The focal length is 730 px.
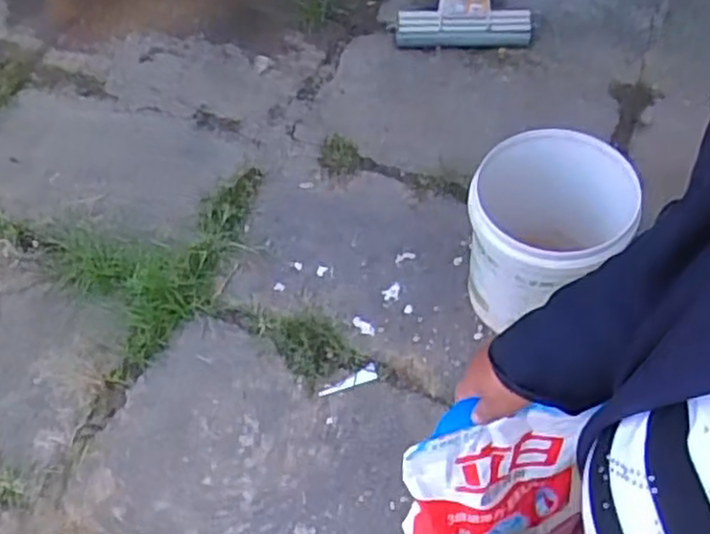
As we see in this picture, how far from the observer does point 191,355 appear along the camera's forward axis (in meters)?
1.601

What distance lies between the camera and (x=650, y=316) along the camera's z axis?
34.8 cm

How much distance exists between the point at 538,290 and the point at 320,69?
0.997 meters

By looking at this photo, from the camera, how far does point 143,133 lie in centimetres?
195.0

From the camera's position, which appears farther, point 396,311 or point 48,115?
point 48,115

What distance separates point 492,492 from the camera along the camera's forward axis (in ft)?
2.861

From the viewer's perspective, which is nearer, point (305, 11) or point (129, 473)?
point (129, 473)

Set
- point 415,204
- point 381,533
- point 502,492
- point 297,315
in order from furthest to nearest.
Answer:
point 415,204
point 297,315
point 381,533
point 502,492

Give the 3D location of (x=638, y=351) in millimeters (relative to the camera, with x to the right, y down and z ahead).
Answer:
(138, 41, 356)

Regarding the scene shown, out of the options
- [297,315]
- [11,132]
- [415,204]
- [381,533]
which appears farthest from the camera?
[11,132]

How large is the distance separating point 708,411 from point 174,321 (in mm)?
1446

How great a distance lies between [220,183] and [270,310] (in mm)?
400

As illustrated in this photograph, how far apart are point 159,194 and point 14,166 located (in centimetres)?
40.5

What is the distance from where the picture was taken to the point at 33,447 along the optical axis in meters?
1.519

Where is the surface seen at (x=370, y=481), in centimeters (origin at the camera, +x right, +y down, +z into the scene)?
(3.1, 41.8, 142.7)

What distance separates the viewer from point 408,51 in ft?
6.656

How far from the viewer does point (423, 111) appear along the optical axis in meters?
1.935

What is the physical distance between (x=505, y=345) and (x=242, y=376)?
0.962 meters

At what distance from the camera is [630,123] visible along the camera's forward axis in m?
1.930

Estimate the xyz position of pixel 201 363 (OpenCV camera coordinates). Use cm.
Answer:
(-33.4, 20.9, 158.9)

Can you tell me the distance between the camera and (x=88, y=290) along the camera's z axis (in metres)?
1.687

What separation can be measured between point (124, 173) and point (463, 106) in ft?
2.970
